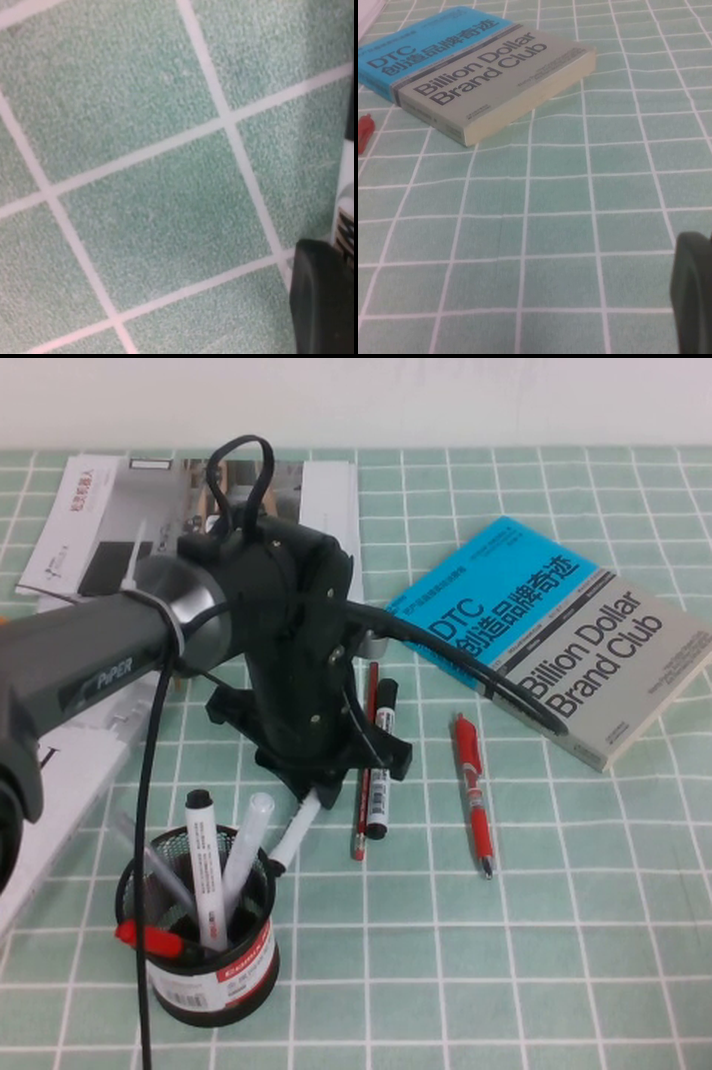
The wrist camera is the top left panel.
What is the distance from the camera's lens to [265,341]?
0.386 feet

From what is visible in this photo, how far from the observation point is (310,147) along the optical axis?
0.104 m

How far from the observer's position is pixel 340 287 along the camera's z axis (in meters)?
0.087

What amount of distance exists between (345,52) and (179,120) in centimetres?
3.9

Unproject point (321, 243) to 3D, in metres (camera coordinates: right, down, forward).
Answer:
(0.036, 0.017, 0.113)

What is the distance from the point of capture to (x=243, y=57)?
9.9 cm

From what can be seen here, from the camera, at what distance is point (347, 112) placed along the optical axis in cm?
9.6

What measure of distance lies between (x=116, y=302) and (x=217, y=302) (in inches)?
1.02

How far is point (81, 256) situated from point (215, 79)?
2.10 inches

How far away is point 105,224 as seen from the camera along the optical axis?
0.356ft

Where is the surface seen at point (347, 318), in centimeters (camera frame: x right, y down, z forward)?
(2.9, 2.4, 7.5)

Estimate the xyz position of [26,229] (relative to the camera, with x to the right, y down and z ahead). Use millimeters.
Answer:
(-36, 13, 108)

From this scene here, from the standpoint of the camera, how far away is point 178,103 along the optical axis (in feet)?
0.332

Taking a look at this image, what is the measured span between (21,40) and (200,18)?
39 mm

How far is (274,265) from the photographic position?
0.368 ft

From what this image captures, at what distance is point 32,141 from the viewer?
103 mm

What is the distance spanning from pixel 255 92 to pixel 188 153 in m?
0.020

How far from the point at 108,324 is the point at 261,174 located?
0.055m
